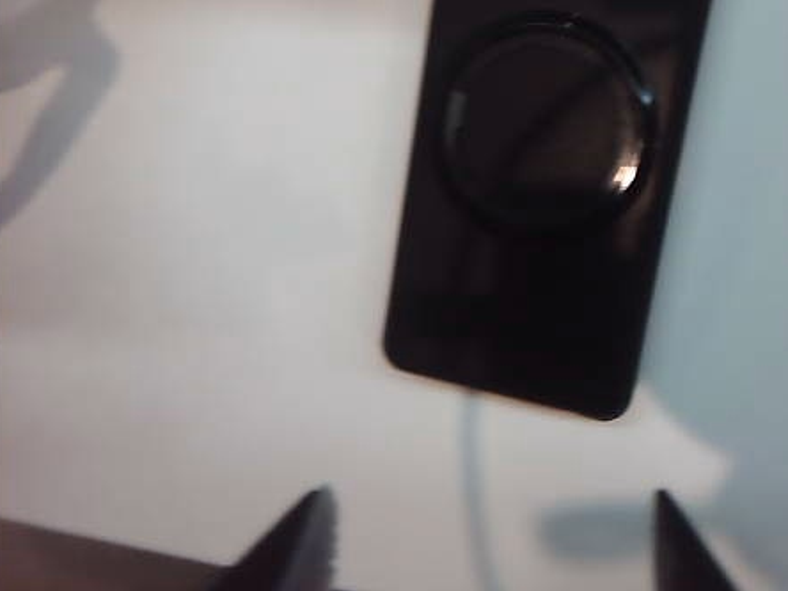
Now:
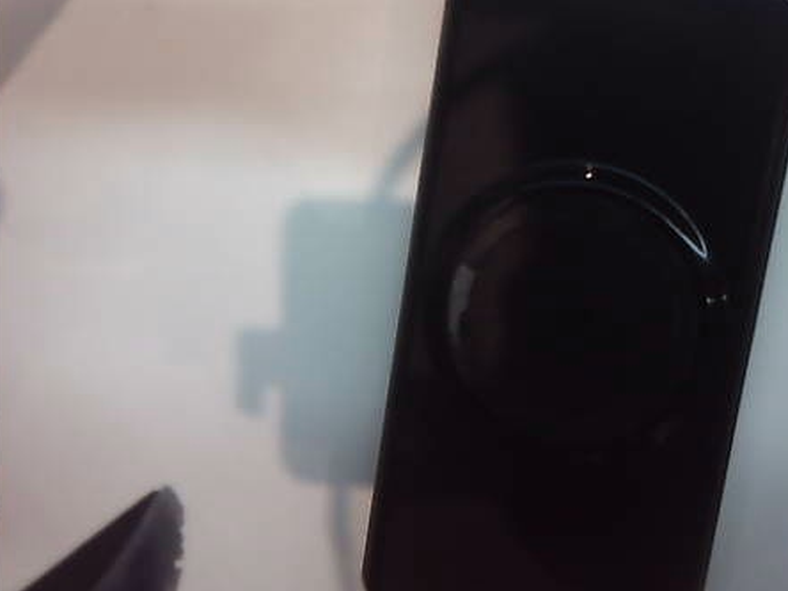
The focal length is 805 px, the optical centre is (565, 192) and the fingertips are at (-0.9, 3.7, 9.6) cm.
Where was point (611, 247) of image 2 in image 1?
[569, 74]
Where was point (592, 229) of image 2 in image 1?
[555, 60]
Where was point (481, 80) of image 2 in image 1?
out of view
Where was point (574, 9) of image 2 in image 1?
out of view
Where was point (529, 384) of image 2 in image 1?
[506, 183]
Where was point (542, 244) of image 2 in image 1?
[516, 72]
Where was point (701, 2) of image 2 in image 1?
out of view
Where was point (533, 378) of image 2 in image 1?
[509, 179]
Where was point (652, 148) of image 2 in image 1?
out of view
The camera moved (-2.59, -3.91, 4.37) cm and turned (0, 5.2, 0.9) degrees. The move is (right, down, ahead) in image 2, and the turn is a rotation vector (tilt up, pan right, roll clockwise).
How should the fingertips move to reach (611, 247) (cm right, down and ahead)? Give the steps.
Same point in image 1: (569, 74)
Lens distortion: small
Without the rotation = (569, 74) rotated by (0, -5.2, -0.9) degrees = (494, 74)
Shift in y = 74 - 247 = -173 px
Pixels from centre = 74 - 192 = -118 px
Depth = (focal length * move down - pixels from centre * move ahead) / shift = (805 * (-3.91) - (-118) * 4.37) / (-173) = (-3147.55 - (-515.66)) / (-173) = -2631.89 / (-173) = 15.2 cm
Right of the camera = (x - centre x) * depth / focal length = (611 - 565) * 15.2 / 805 = 0.9 cm
Down from the camera = (y - centre y) * depth / focal length = (247 - 192) * 15.2 / 805 = 1.0 cm
From the fingertips = (right, down, depth) - fingertips = (0.9, 1.0, 15.2) - (-0.9, 3.7, 9.6) = (1.8, -2.7, 5.6) cm
If I closed now, would that point be between the fingertips? no
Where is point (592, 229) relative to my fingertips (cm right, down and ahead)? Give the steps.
Same point in image 1: (555, 60)
Lens distortion: small
Without the rotation = (555, 60) rotated by (0, -5.2, -0.9) degrees = (480, 60)
Shift in y = 60 - 229 = -169 px
Pixels from centre = 60 - 192 = -132 px
Depth = (focal length * move down - pixels from centre * move ahead) / shift = (805 * (-3.91) - (-132) * 4.37) / (-169) = (-3147.55 - (-576.84)) / (-169) = -2570.71 / (-169) = 15.2 cm
Right of the camera = (x - centre x) * depth / focal length = (592 - 565) * 15.2 / 805 = 0.5 cm
Down from the camera = (y - centre y) * depth / focal length = (229 - 192) * 15.2 / 805 = 0.7 cm
From the fingertips = (right, down, depth) - fingertips = (0.5, 0.7, 15.2) - (-0.9, 3.7, 9.6) = (1.4, -3.0, 5.6) cm
If I closed now, would that point be between the fingertips? no
